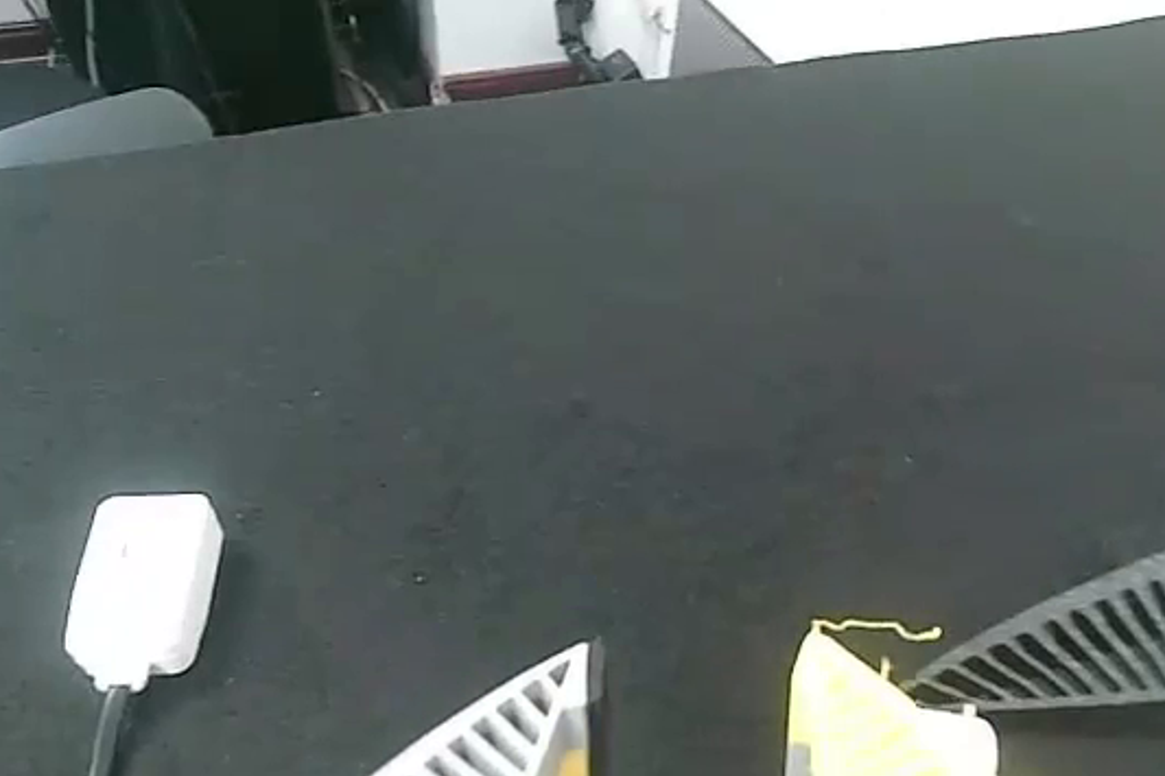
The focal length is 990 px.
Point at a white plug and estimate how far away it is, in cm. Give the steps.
Pixel: (143, 586)
Edge pixels: (122, 685), (163, 494)
Apparent size = √((163 - 122)² + (685 - 494)²) = 195 px
Physical size ≈ 5.4 cm
Depth = focal length × physical size / apparent size = 990 × 5.4 / 195 = 27.4 cm
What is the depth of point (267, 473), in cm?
32.0
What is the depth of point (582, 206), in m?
0.427
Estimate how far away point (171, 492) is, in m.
0.312
